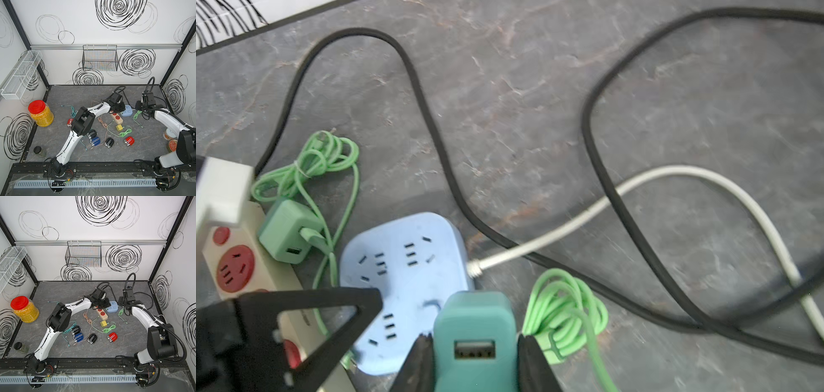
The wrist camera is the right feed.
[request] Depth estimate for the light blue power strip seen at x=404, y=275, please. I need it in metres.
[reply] 0.203
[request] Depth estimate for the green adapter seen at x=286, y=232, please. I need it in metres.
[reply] 0.213
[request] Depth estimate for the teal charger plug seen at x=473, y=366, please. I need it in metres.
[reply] 0.079
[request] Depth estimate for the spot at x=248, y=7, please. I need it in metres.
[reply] 0.324
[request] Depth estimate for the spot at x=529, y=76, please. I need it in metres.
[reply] 0.268
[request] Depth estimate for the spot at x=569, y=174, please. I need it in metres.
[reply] 0.243
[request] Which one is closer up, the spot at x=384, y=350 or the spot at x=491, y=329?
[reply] spot at x=491, y=329
